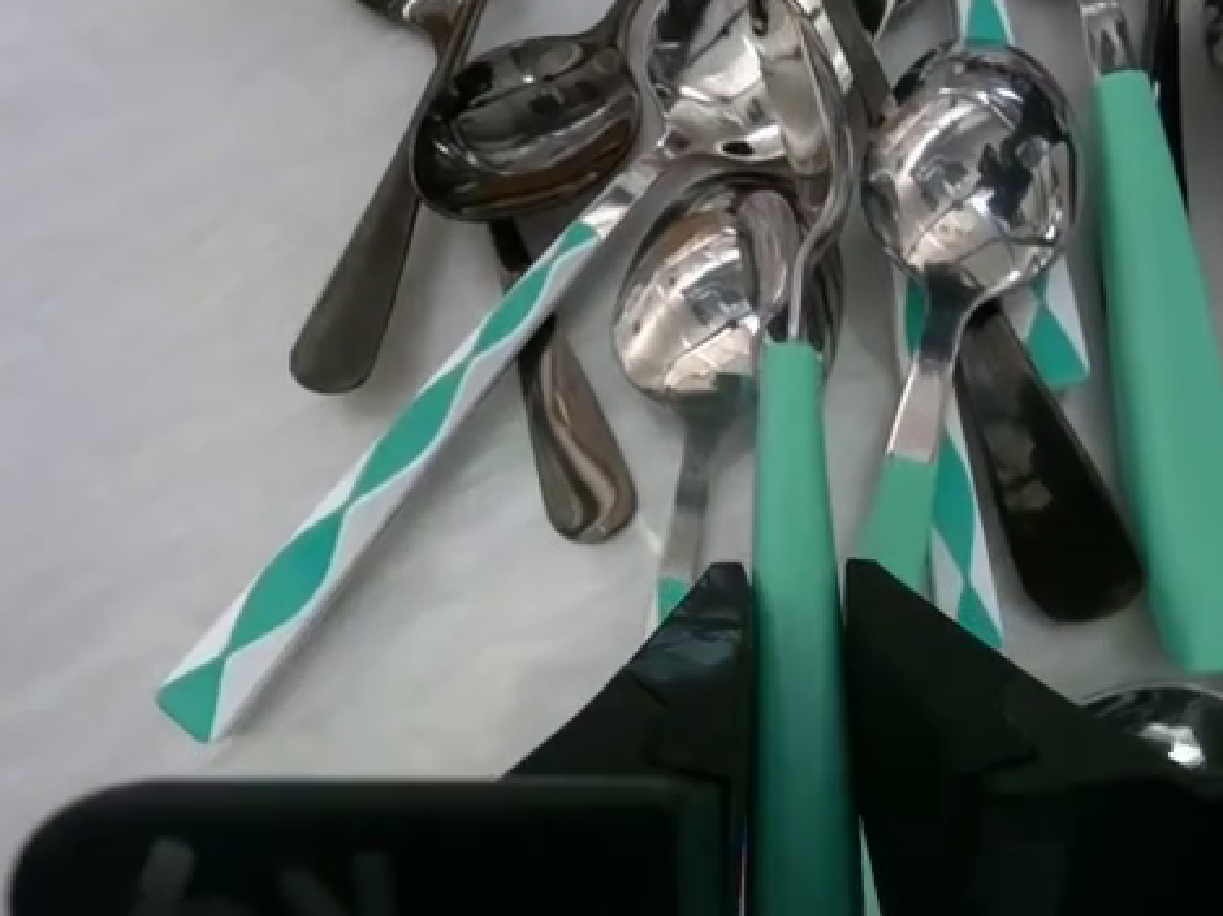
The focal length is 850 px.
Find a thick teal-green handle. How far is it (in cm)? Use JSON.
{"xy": [802, 878], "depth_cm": 7.7}
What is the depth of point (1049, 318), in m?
0.151
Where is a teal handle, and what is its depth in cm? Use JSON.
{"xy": [1219, 597], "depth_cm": 13.1}
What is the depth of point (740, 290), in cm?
15.1
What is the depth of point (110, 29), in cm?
19.0
